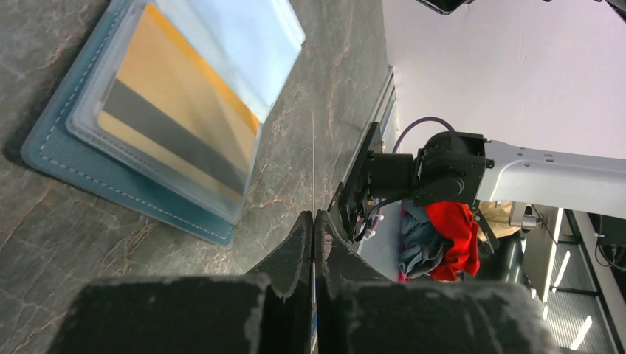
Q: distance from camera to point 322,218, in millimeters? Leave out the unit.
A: 128
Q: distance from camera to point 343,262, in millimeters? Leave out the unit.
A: 85
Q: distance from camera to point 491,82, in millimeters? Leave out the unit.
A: 609
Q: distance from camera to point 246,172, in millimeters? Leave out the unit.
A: 177
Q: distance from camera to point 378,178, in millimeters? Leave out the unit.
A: 413
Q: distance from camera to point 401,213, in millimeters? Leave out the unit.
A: 808
